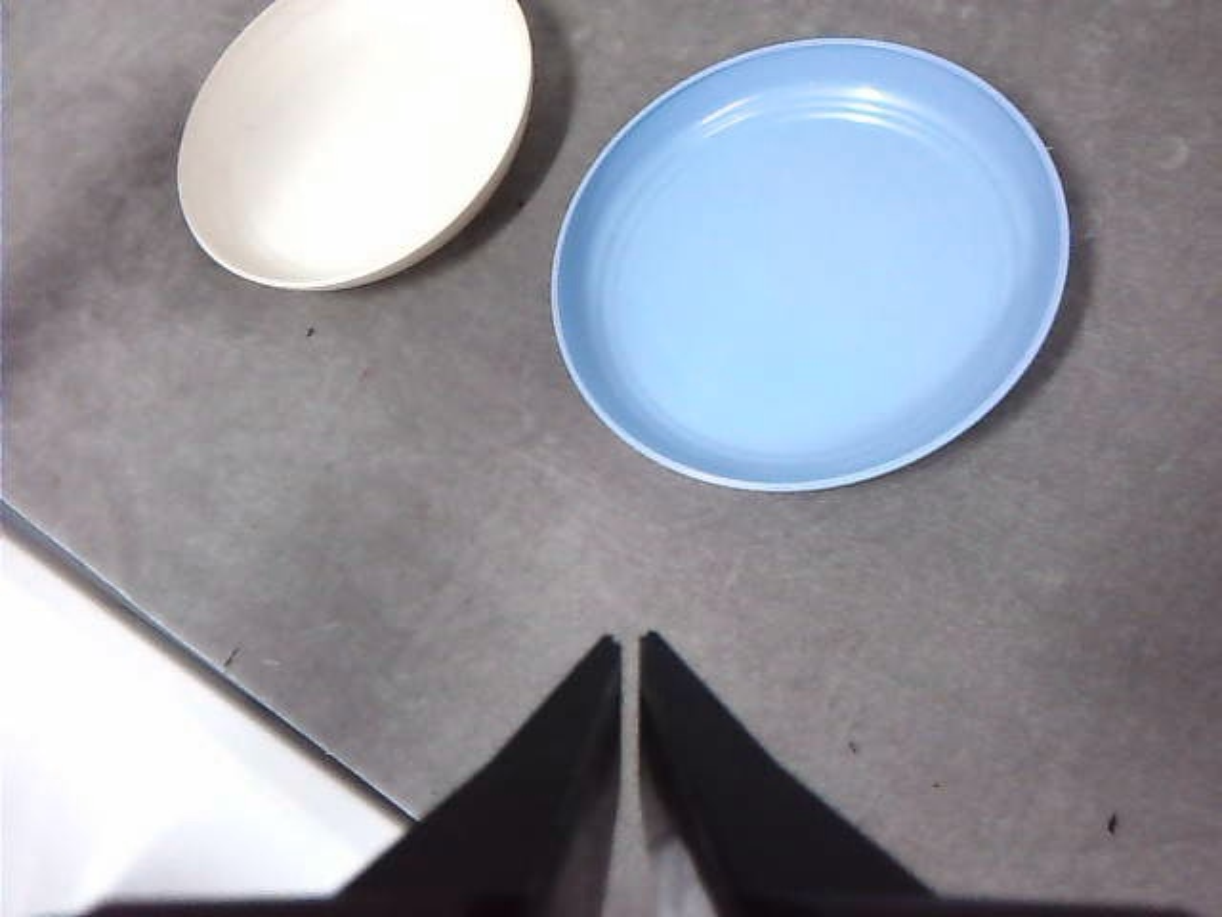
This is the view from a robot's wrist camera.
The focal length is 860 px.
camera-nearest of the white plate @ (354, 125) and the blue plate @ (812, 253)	The blue plate
